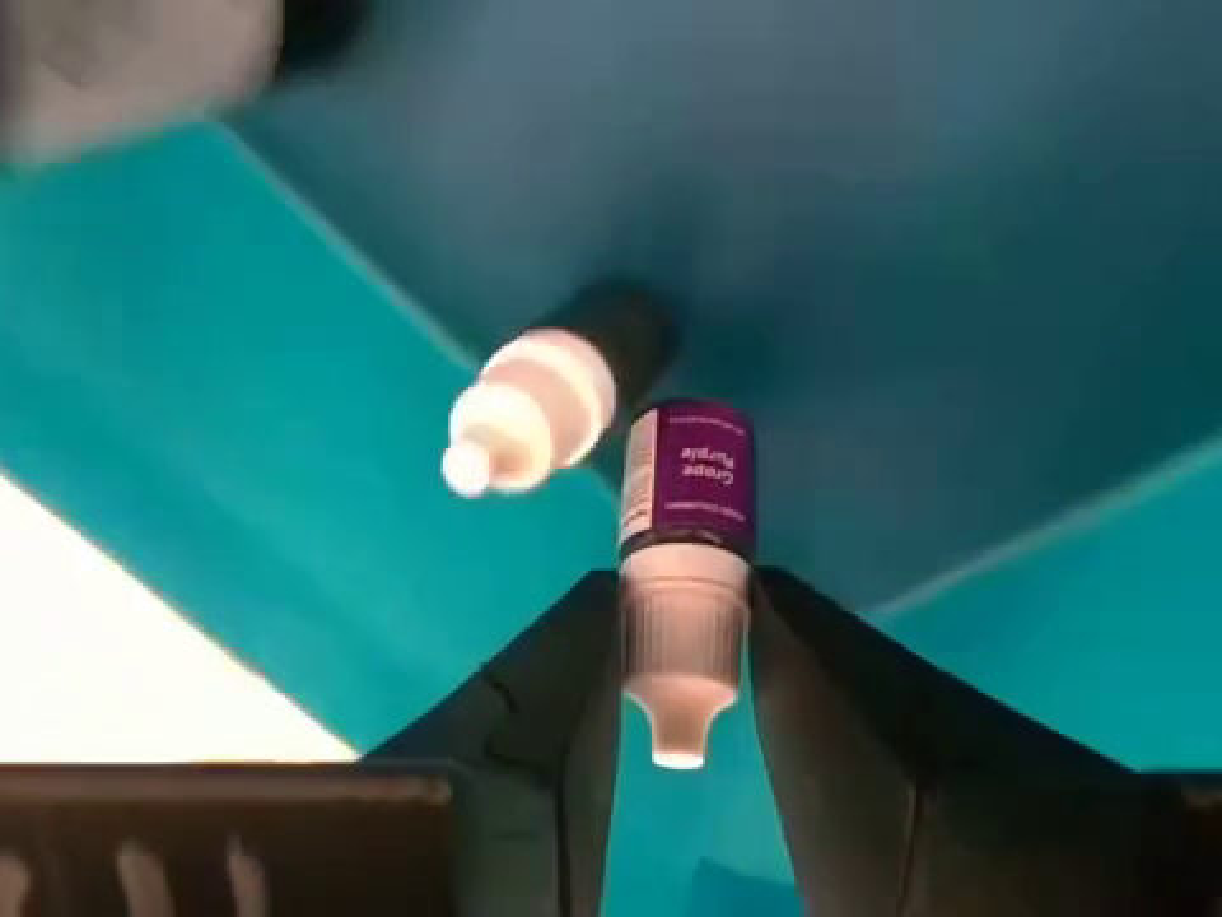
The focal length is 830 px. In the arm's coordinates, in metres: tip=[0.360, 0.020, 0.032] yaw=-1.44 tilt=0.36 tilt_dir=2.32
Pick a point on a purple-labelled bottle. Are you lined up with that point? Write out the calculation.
Purple-labelled bottle: at (686, 485)
Going straight down, the gripper lands at: (693, 610)
Error right in the picture ≈ -0.003 m
Error up in the picture ≈ 0.017 m
Picture right, in the arm's axes = (cos(yaw), sin(yaw)) = (cos(-1.44), sin(-1.44)) = (0.130, -0.991)
Picture up, in the arm's axes = (-sin(yaw), cos(yaw)) = (0.991, 0.130)
Move = error right · picture right + error up · picture up = -0.003 · (0.130, -0.991) + 0.017 · (0.991, 0.130) = (0.016, 0.005) m
Goal = tip + move = (0.360, 0.020) + (0.016, 0.005) = (0.376, 0.025) m
Length of the move = √(0.016² + 0.005²) = 0.017 m
Lined up (within 0.02 m)? 0.017 < 0.02, so yes
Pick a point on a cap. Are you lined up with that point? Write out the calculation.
Cap: at (681, 612)
Going straight down, the gripper lands at: (693, 610)
Error right in the picture ≈ 0.001 m
Error up in the picture ≈ 0.009 m
Picture right, in the arm's axes = (cos(yaw), sin(yaw)) = (cos(-1.44), sin(-1.44)) = (0.130, -0.991)
Picture up, in the arm's axes = (-sin(yaw), cos(yaw)) = (0.991, 0.130)
Move = error right · picture right + error up · picture up = 0.001 · (0.130, -0.991) + 0.009 · (0.991, 0.130) = (0.009, 0.000) m
Goal = tip + move = (0.360, 0.020) + (0.009, 0.000) = (0.369, 0.020) m
Length of the move = √(0.009² + 0.000²) = 0.009 m
Lined up (within 0.02 m)? 0.009 < 0.02, so yes
